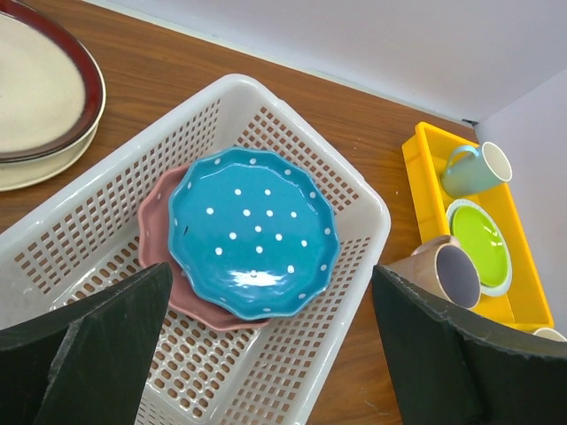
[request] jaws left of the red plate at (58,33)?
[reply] no
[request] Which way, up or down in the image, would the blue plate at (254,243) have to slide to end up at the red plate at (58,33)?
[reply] up
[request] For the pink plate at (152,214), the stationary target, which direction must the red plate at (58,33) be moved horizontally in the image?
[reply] right
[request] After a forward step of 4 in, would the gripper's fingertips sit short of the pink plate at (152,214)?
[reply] yes
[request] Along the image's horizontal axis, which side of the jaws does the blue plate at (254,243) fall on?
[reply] left
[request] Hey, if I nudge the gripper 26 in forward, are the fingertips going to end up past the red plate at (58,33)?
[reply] yes
